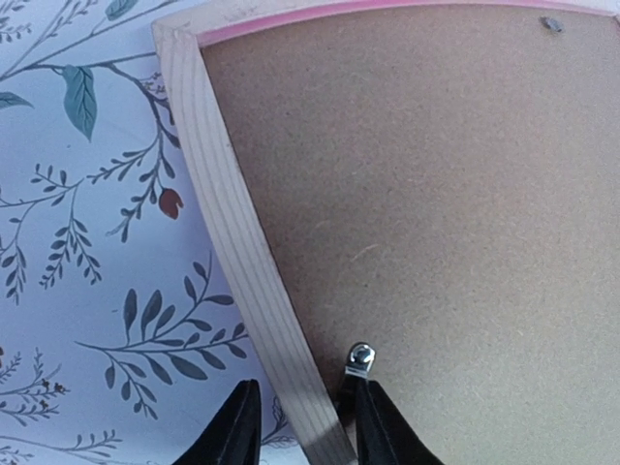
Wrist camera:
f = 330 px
the depth at pixel (382, 314)? Answer: 0.108 m
Along the viewing direction, how far away is pixel (425, 430)? Answer: 0.106 m
Next, the distance between pixel (382, 314) and pixel (366, 340). Answer: 0.010 m
Judging from the image, how far is pixel (442, 18) from pixel (349, 261)? Answer: 0.116 m
distance camera pixel (349, 261) Answer: 0.108 m
If I'm looking through this camera, how far away is pixel (442, 18)? Answer: 0.120 m
What's the depth of pixel (103, 288) in this frame? Answer: 0.099 m
